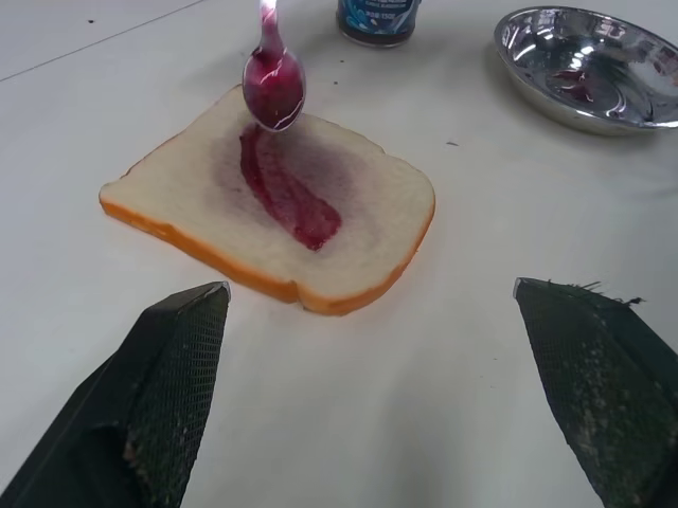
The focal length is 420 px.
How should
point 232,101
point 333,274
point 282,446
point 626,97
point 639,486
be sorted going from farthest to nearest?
point 626,97, point 232,101, point 333,274, point 282,446, point 639,486

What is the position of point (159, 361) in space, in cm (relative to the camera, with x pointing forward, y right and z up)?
(6.5, -2.8, -1.6)

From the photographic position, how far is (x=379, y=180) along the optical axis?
21.0 centimetres

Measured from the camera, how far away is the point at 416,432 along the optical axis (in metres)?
0.151

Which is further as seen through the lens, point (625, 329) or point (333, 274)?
point (333, 274)

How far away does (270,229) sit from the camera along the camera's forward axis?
0.603 ft

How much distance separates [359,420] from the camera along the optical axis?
151 millimetres

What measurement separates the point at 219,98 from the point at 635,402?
0.814 ft

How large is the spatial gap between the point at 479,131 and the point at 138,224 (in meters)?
0.200

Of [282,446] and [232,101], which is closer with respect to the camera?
[282,446]

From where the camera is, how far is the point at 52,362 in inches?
5.99

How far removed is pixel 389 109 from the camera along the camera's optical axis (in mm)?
261

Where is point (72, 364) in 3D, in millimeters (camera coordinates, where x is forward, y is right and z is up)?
(152, -98, -39)

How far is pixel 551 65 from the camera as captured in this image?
30.1 cm

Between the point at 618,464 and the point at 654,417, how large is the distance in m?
0.012

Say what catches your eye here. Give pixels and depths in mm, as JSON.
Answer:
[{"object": "spoon", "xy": [273, 79], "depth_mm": 175}, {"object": "small jam jar", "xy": [378, 19], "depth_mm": 280}]

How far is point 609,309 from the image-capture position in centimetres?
7.4

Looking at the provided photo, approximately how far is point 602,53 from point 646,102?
0.053m
